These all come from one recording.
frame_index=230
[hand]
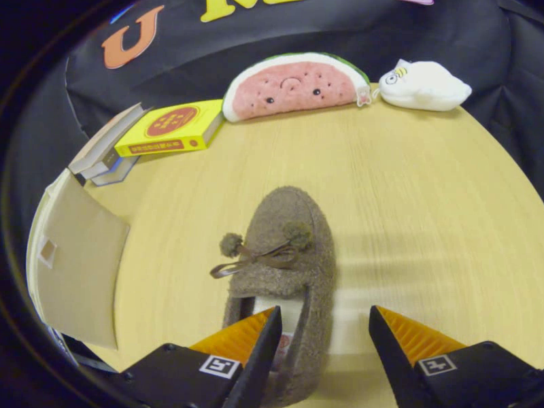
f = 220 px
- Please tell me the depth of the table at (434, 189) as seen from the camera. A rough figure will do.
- 23 cm
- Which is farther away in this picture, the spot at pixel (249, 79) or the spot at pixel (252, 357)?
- The spot at pixel (249, 79)
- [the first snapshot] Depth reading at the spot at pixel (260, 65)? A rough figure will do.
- 36 cm
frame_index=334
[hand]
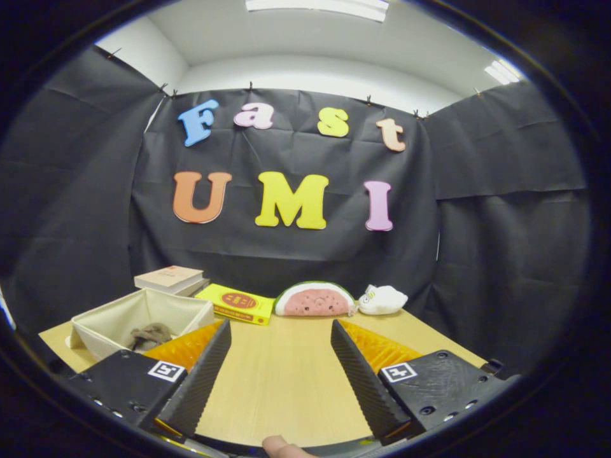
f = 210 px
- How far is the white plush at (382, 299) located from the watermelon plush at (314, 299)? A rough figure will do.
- 26 cm
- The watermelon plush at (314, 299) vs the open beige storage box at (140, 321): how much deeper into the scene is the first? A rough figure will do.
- 36 cm
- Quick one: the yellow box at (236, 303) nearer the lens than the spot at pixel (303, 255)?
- Yes
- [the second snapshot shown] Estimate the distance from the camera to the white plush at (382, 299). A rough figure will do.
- 69 cm
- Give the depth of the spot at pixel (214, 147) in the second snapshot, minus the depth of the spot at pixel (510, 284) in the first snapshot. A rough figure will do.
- 88 cm
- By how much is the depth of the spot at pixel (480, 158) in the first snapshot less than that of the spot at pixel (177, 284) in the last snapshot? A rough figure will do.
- 34 cm
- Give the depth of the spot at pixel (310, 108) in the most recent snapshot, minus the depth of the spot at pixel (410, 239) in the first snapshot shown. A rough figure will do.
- 86 cm
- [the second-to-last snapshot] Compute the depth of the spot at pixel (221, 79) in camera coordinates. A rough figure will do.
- 63 cm
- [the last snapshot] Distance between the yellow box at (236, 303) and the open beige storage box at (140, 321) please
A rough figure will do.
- 34 cm
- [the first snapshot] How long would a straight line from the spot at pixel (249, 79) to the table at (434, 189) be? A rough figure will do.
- 41 cm
